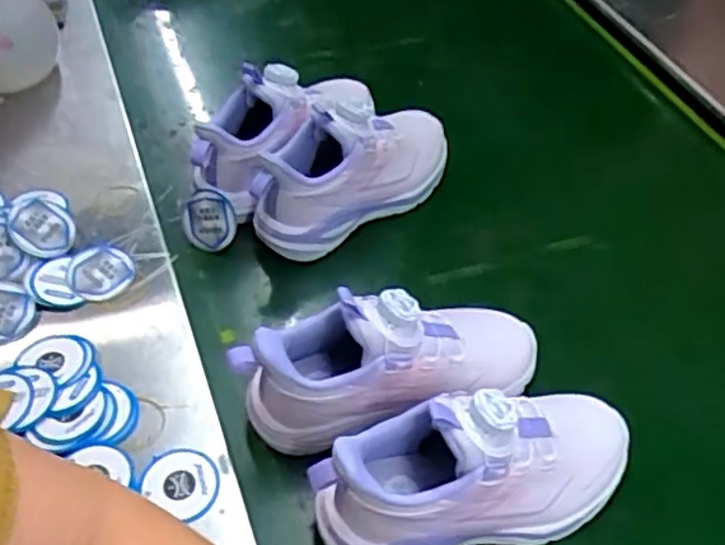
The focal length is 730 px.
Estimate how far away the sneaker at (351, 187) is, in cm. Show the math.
Opposite edges: (252, 225), (442, 124)
Physical size across the view ≈ 18.2 cm
Apparent size = √((442 - 252)² + (225 - 124)²) = 215 px
Distance from the camera = focal length · physical size / apparent size = 730 · 18.2 / 215 = 61.8 cm
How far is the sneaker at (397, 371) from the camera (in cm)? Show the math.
Opposite edges: (246, 410), (532, 328)
Physical size across the view ≈ 20.1 cm
Apparent size = √((532 - 246)² + (410 - 328)²) = 298 px
Distance from the camera = focal length · physical size / apparent size = 730 · 20.1 / 298 = 49.2 cm
